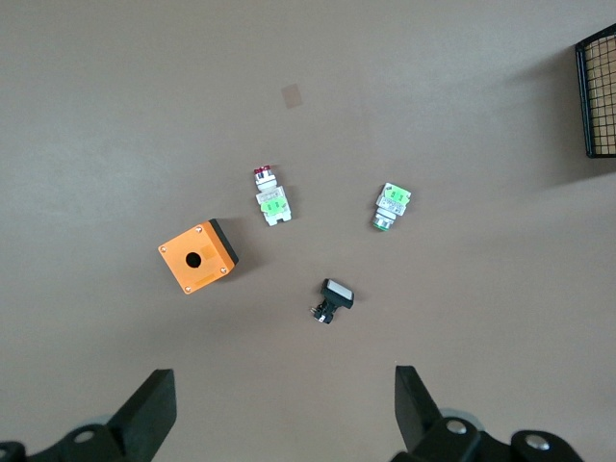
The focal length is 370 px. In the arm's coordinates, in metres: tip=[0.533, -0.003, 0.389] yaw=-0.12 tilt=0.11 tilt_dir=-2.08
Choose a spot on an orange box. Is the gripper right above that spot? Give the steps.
Orange box: at (199, 257)
Spot straight below the gripper: (315, 225)
Error right in the picture ≈ -0.157 m
Error up in the picture ≈ -0.032 m
Picture right, in the arm's axes = (cos(yaw), sin(yaw)) = (cos(-0.12), sin(-0.12)) = (0.993, -0.120)
Picture up, in the arm's axes = (-sin(yaw), cos(yaw)) = (0.120, 0.993)
Move = error right × picture right + error up × picture up = -0.157 × (0.993, -0.120) + (-0.032) × (0.120, 0.993) = (-0.160, -0.013) m
Target = tip + move = (0.533, -0.003) + (-0.160, -0.013) = (0.373, -0.016) m
Length of the move = √((-0.160)² + (-0.013)²) = 0.161 m
Lined up (within 0.02 m)? 0.161 ≥ 0.02, so no
